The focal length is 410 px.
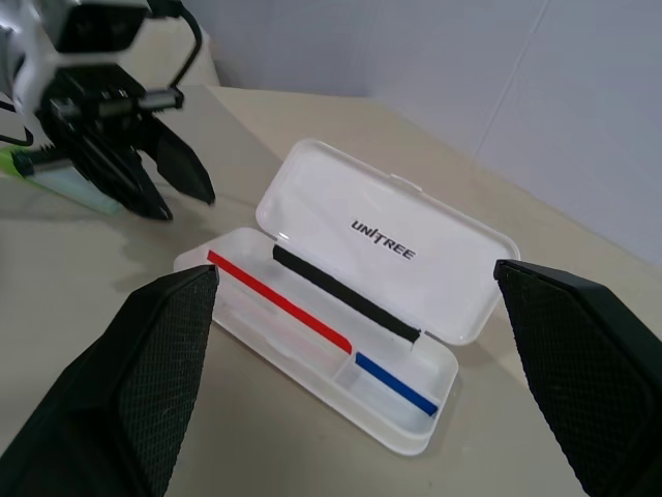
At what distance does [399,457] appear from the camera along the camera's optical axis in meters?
0.23

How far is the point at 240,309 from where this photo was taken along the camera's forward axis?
0.29 metres

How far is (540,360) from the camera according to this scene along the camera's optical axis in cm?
8.1

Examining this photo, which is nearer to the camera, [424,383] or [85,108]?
[85,108]

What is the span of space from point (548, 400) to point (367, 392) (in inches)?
7.59

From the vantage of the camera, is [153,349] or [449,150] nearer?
[153,349]

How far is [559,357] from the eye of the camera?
0.248ft

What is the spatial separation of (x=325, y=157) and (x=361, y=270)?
10.2 cm

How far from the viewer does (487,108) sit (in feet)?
2.44

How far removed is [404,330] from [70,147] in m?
0.26

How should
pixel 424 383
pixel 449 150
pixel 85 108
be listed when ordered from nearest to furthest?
pixel 85 108 < pixel 424 383 < pixel 449 150

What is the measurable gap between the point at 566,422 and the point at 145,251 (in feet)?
1.06

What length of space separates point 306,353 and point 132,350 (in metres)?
0.22

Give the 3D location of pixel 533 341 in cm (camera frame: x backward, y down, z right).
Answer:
(-8.5, 1.9, 4.3)

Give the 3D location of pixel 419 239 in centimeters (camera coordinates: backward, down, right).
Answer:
(-32.6, -0.7, 7.5)

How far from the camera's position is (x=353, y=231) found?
1.112 ft

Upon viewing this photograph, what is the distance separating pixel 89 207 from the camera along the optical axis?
354 mm

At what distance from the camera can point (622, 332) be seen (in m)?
0.06

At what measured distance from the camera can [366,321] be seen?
32.0 centimetres

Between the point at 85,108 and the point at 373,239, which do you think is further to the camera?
the point at 373,239

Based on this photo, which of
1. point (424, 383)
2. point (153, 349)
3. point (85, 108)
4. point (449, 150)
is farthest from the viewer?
point (449, 150)

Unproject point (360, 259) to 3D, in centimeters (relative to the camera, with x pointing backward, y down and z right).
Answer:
(-33.3, 0.9, 2.8)

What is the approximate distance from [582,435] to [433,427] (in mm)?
191
